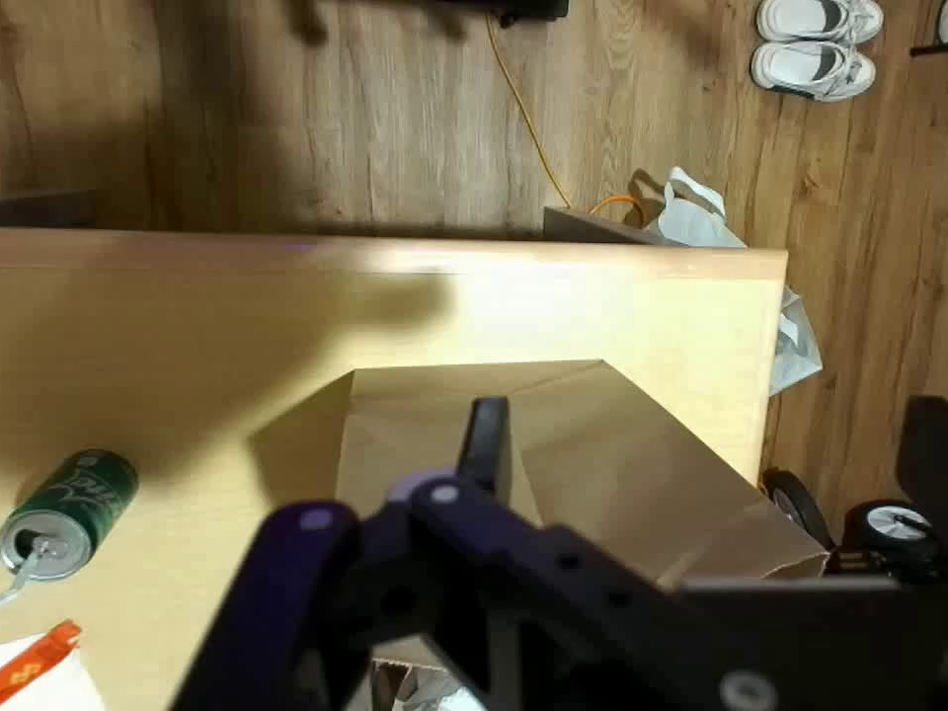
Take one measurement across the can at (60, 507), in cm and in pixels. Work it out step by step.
Actual span ≈ 6.0 cm
Endpoints: (39, 486), (98, 545)
Apparent span = sqrt((98 - 39)^2 + (545 - 486)^2) = 83 px
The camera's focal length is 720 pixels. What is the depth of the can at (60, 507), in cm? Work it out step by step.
Depth = focal length * actual span / apparent span = 720 * 6.0 / 83 = 52.0 cm
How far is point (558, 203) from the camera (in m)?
1.391
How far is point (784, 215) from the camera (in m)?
1.525
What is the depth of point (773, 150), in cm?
147.7
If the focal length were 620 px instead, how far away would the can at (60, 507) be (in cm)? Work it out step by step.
Depth = focal length * actual span / apparent span = 620 * 6.0 / 83 = 44.8 cm
